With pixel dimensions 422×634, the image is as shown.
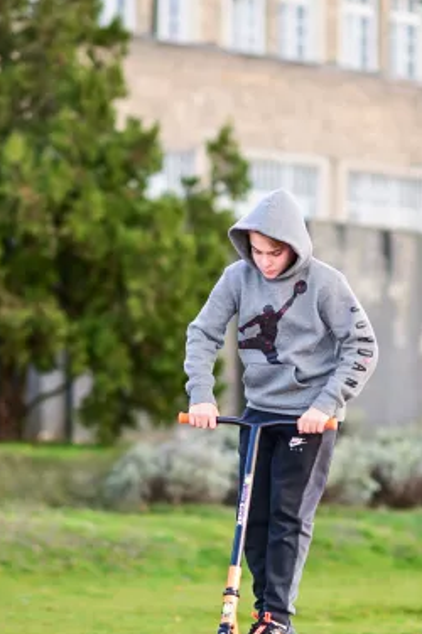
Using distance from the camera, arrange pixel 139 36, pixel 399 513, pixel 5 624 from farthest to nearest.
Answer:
pixel 139 36 → pixel 399 513 → pixel 5 624

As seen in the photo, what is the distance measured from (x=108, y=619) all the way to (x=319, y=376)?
5745 mm

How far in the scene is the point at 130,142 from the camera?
23959 millimetres

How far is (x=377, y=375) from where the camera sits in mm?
27561

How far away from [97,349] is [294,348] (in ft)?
49.7

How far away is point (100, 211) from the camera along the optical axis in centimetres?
2336

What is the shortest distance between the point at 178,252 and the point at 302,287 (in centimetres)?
1528

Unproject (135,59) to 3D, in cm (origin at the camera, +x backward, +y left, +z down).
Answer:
(-3902, 128, -438)

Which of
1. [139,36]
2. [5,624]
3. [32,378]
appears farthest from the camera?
[139,36]

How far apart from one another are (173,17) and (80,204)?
58.0ft

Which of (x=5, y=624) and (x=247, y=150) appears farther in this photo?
(x=247, y=150)

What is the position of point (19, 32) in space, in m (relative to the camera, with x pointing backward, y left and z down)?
(-24.87, 2.08, -3.08)

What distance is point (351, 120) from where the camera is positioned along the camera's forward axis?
140 ft

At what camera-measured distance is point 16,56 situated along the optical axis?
25099mm

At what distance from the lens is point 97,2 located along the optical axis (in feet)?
83.6

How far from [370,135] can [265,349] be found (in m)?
34.9

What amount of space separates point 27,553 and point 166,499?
3803mm

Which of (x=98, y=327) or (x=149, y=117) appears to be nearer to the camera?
(x=98, y=327)

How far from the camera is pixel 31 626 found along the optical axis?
13.2 metres

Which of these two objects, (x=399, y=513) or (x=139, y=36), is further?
(x=139, y=36)

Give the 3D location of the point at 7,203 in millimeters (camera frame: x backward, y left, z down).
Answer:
(-23183, 2060, -1153)

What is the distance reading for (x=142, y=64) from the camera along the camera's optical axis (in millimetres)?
39210

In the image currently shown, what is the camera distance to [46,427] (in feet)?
87.1
